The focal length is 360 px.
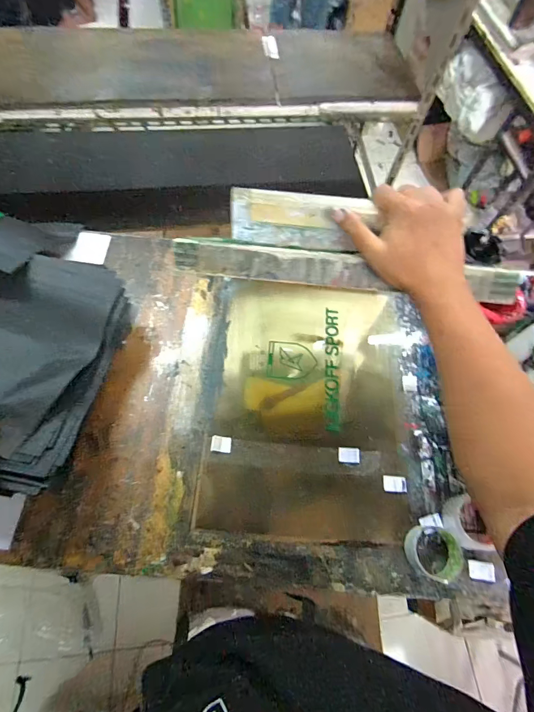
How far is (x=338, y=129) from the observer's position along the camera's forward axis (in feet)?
5.941

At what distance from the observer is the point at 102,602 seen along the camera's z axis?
4.168ft

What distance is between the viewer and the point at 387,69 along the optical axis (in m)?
1.464

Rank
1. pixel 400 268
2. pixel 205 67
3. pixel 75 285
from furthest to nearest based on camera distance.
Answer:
pixel 205 67, pixel 75 285, pixel 400 268

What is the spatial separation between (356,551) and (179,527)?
1.069 ft

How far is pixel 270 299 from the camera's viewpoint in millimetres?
942

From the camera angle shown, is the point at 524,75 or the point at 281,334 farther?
the point at 524,75

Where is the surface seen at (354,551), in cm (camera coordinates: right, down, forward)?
(16.0, 35.6, 65.2)

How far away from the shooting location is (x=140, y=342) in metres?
0.813

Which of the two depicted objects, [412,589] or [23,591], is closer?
[412,589]

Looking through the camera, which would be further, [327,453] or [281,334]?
[281,334]

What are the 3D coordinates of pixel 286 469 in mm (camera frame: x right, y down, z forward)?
(39, 231, 729)

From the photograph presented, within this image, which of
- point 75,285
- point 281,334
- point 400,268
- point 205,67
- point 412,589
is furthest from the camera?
point 205,67

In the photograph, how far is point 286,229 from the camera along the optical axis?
17.10 inches

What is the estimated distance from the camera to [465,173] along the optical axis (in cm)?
195.3

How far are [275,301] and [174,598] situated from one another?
118.2 centimetres

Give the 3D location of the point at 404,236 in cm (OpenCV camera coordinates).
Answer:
(14.4, -12.6, 37.5)

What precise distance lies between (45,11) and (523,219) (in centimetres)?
212.2

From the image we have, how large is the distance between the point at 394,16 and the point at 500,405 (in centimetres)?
168.0

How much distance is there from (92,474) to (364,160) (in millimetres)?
1658

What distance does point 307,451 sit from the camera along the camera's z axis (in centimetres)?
73.9

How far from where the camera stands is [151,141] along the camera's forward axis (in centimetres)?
114.3

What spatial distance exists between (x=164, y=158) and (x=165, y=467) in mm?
1023
